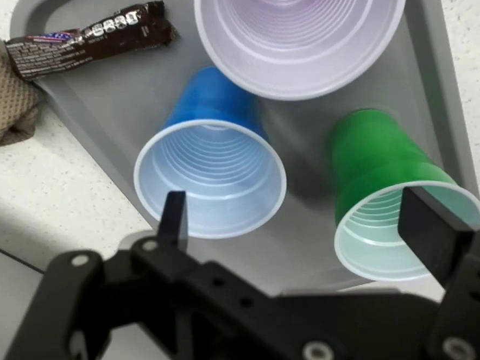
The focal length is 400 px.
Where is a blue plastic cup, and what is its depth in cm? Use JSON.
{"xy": [209, 157], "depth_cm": 30.9}
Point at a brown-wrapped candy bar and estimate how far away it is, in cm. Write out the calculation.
Pixel: (48, 54)
Edges: (11, 60), (167, 20)
Size in the image = sqrt((167 - 11)^2 + (60 - 20)^2) = 161 px
Real size: about 12.1 cm
Depth = focal length * real size / size in the image = 400 * 12.1 / 161 = 30.1 cm
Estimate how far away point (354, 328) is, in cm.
8.4
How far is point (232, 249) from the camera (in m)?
0.454
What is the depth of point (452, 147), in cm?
33.8
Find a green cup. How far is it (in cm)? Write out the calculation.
Pixel: (380, 163)
Edges: (335, 250), (425, 155)
Size in the image = sqrt((425 - 335)^2 + (250 - 155)^2) = 131 px
Real size: about 8.8 cm
Depth = focal length * real size / size in the image = 400 * 8.8 / 131 = 26.9 cm
